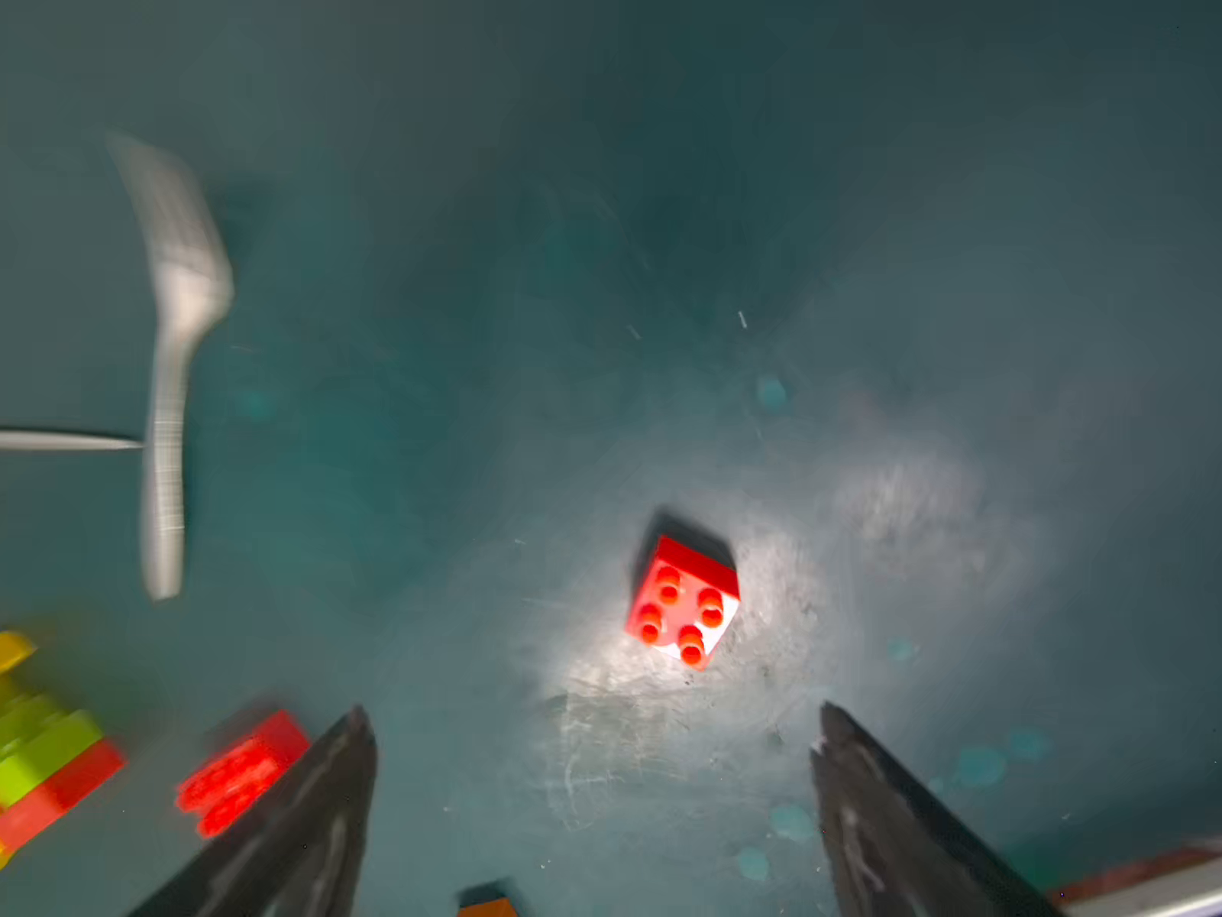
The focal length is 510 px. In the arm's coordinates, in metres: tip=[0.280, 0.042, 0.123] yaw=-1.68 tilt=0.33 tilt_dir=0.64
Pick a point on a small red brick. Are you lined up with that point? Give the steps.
Small red brick: at (685, 602)
Spot straight below the gripper: (647, 528)
Gap right in the image ≈ 0.015 m
Gap up in the image ≈ -0.019 m
Image right, in the arm's axes = (cos(yaw), sin(yaw)) = (cos(-1.68), sin(-1.68)) = (-0.109, -0.994)
Image up, in the arm's axes = (-sin(yaw), cos(yaw)) = (0.994, -0.109)
Move = gap right × image right + gap up × image up = 0.015 × (-0.109, -0.994) + (-0.019) × (0.994, -0.109) = (-0.021, -0.013) m
Goal = tip + move = (0.280, 0.042) + (-0.021, -0.013) = (0.259, 0.029) m
Distance to move = √((-0.021)² + (-0.013)²) = 0.025 m
Lined up (within 0.02 m)? 0.025 ≥ 0.02, so no
